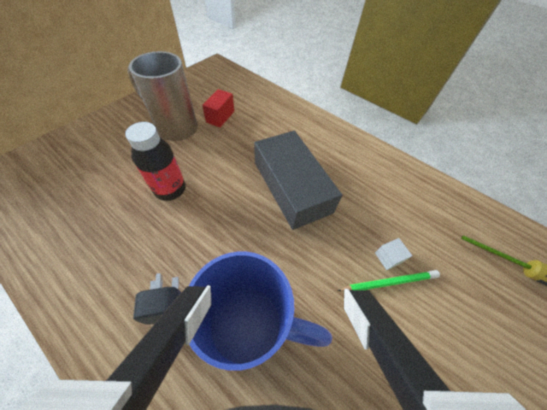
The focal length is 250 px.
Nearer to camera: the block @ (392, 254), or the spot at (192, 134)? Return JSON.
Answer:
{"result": "block @ (392, 254)"}
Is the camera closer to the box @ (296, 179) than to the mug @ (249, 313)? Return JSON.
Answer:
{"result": false}
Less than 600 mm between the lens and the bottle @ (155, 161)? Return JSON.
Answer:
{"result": true}
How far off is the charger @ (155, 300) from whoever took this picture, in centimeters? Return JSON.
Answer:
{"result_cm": 22.5}
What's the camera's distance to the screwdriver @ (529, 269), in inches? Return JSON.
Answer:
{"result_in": 11.4}
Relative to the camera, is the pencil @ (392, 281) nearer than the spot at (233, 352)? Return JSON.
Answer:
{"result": false}
